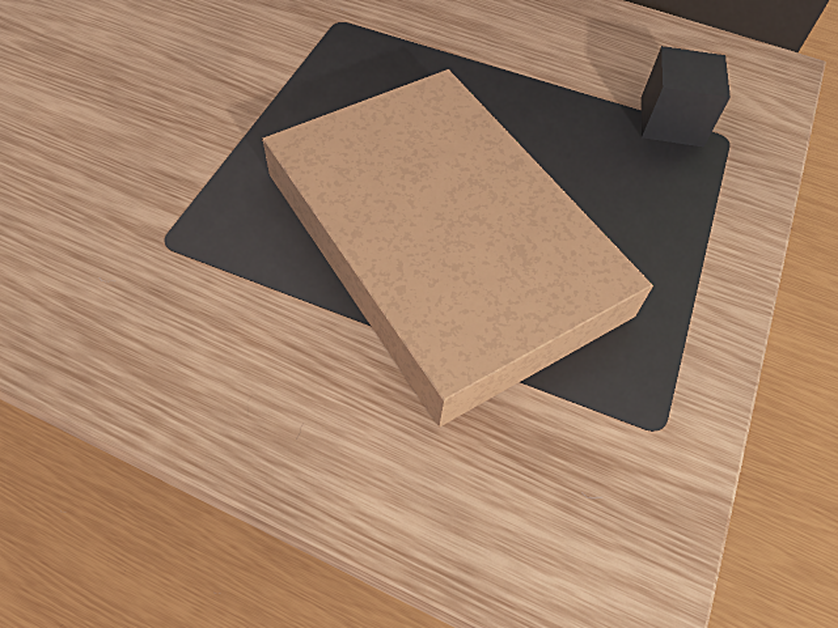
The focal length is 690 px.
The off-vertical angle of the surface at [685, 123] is 0 degrees.
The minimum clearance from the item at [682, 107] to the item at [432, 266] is 107 mm.
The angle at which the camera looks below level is 57 degrees.
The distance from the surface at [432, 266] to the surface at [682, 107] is 223 mm.
